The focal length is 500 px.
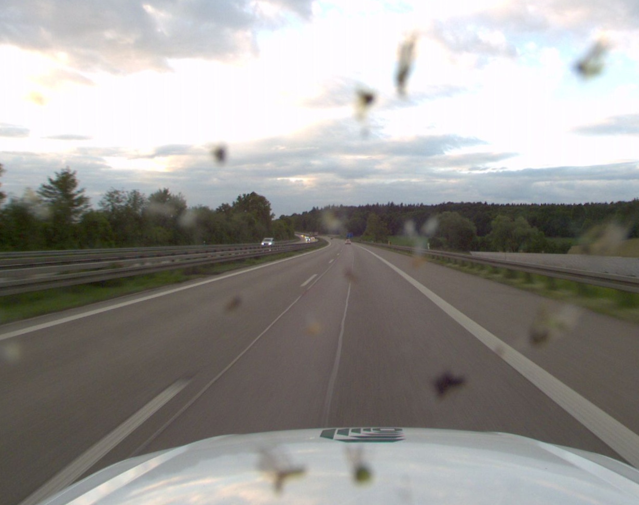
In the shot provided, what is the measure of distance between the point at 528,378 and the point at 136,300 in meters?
10.6

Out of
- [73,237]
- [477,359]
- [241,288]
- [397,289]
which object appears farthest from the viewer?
[73,237]

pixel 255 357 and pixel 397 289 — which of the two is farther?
pixel 397 289

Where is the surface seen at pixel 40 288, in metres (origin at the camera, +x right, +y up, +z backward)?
(-6.64, -0.84, -12.66)

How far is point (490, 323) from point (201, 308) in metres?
6.23

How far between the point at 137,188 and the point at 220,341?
6272 cm

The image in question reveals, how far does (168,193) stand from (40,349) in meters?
75.0

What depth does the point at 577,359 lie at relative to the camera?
5.91 meters

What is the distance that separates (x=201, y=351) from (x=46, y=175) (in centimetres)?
5052

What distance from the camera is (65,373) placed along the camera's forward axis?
611cm

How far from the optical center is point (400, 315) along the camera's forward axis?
9.82 metres

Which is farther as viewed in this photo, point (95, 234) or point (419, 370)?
point (95, 234)

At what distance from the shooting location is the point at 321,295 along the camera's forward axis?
13.7 m

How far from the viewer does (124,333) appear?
8.66 m

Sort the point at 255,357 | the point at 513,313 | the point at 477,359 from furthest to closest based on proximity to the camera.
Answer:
the point at 513,313, the point at 255,357, the point at 477,359

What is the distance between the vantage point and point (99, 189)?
58.7 metres

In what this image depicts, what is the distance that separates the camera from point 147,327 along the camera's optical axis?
9.14 m

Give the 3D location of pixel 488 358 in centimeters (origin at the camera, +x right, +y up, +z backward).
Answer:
(213, -130, -617)

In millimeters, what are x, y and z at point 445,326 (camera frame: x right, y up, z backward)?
(2198, -1250, -8557)

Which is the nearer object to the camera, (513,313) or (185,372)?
(185,372)

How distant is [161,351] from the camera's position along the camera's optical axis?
714 cm

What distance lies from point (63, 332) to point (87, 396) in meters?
4.19

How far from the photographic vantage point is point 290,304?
39.0 feet
